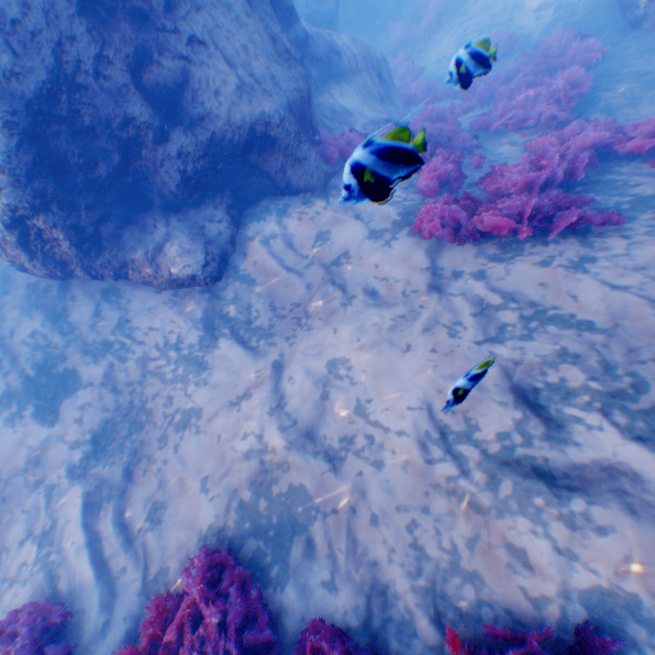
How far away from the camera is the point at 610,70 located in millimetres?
9002

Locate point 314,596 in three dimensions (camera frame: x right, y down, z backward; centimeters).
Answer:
(-13, 268, -345)

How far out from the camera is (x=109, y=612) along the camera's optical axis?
4.17 meters

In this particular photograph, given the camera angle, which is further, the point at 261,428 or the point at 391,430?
the point at 261,428

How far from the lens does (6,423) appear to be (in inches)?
253

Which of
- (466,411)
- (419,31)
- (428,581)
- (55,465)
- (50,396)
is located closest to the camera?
(428,581)

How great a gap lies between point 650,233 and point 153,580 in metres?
7.63

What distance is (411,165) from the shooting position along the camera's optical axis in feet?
7.67

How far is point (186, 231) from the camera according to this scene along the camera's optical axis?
7.08 metres

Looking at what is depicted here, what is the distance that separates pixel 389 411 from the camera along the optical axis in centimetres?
429

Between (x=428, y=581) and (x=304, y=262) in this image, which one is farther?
(x=304, y=262)

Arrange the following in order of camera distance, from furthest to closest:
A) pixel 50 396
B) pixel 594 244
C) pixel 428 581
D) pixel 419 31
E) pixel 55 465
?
1. pixel 419 31
2. pixel 50 396
3. pixel 55 465
4. pixel 594 244
5. pixel 428 581

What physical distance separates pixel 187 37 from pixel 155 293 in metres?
4.58

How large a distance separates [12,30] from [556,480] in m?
8.85

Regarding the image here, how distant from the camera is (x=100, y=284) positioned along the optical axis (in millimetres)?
7480

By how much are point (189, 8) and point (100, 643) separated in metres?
9.29

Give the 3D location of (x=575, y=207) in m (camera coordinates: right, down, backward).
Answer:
(3.73, -1.81, -5.33)

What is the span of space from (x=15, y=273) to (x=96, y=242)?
2.95m

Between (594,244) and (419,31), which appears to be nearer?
(594,244)

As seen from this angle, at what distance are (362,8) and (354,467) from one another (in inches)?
872

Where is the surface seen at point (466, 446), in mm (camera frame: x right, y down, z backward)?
(1484, 1276, -3719)

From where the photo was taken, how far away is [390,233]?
6.29 m

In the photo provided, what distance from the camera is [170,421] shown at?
222 inches
